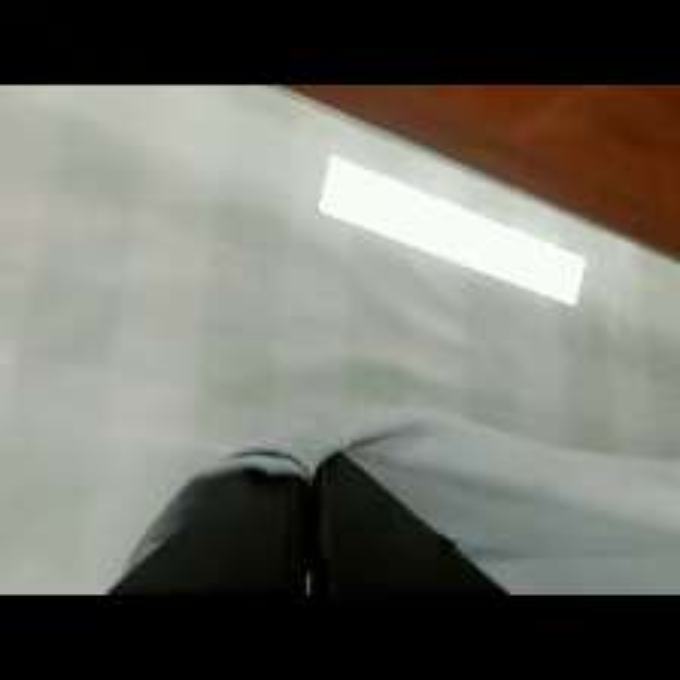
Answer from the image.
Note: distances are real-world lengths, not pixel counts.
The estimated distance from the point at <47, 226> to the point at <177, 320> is 7.1 centimeters.
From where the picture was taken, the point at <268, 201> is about 38.5 centimeters away.
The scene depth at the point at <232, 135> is 38.5 centimeters.
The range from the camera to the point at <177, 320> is 34.4 centimeters.
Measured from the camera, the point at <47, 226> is 32.6 centimeters away.
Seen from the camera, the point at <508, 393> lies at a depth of 42.9 centimeters.
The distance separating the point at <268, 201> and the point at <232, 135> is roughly 4.0 centimeters.
